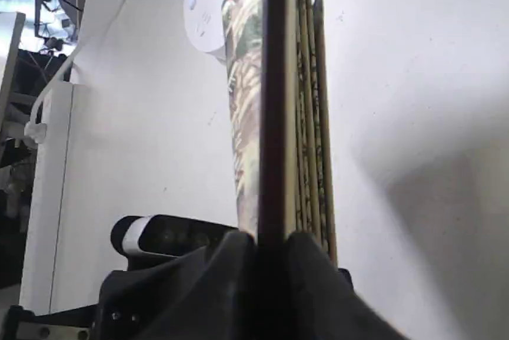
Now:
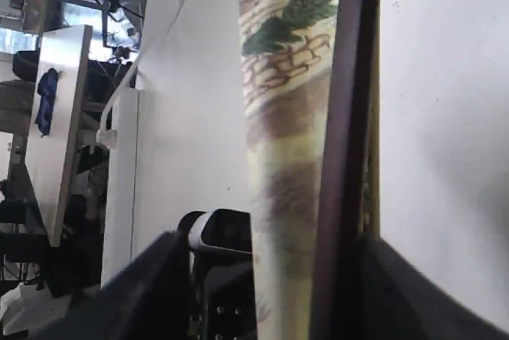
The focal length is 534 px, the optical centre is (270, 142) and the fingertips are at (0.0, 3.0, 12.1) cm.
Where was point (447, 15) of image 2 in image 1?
[386, 31]
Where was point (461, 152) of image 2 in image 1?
[391, 162]
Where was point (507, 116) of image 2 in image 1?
[435, 129]
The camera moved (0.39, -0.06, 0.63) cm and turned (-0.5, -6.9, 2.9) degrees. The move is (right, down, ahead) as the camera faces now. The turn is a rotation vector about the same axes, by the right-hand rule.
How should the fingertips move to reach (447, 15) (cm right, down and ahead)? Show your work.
In image 1: (386, 31)
Lens distortion: small
Corrected for the turn = (386, 31) rotated by (0.5, 6.9, -2.9) degrees = (450, 15)
Disparity in x = 450 - 447 = 3 px, too small to triangulate
Depth ≈ 31.6 cm
Right of the camera = (x - centre x) × depth / focal length = (447 - 270) × 31.6 / 534 = 10.5 cm
Down from the camera = (y - centre y) × depth / focal length = (15 - 142) × 31.6 / 534 = -7.5 cm
Offset = (right, down, depth) - fingertips = (10.5, -7.5, 31.6) - (0.0, 3.0, 12.1) = (10.5, -10.5, 19.5) cm
Is that point where the fingertips would close? no
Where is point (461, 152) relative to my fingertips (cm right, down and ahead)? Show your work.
In image 1: (391, 162)
Lens distortion: small
Corrected for the turn = (391, 162) rotated by (0.5, 6.9, -2.9) degrees = (462, 150)
Disparity in y = 150 - 152 = -2 px, too small to triangulate
Depth ≈ 29.8 cm
Right of the camera = (x - centre x) × depth / focal length = (461 - 270) × 29.8 / 534 = 10.7 cm
Down from the camera = (y - centre y) × depth / focal length = (152 - 142) × 29.8 / 534 = 0.6 cm
Offset = (right, down, depth) - fingertips = (10.7, 0.6, 29.8) - (0.0, 3.0, 12.1) = (10.7, -2.4, 17.7) cm
Is that point where the fingertips would close? no
